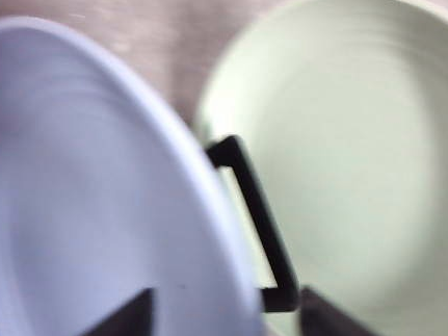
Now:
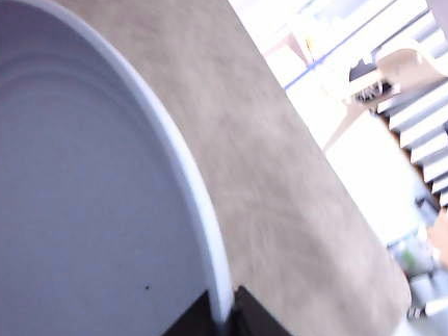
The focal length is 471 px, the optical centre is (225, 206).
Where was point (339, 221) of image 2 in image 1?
out of view
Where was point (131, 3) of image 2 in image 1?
out of view
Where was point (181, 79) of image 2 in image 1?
out of view
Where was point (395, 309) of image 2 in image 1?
out of view
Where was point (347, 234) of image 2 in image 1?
out of view
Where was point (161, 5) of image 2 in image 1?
out of view
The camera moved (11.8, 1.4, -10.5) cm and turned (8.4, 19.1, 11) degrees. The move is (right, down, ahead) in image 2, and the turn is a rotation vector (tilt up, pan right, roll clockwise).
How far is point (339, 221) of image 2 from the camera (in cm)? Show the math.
Same point in image 1: out of view, so can't triangulate
Estimated depth ≈ 86.4 cm
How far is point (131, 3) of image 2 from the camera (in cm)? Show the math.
Same point in image 1: out of view, so can't triangulate
Estimated depth ≈ 72.9 cm
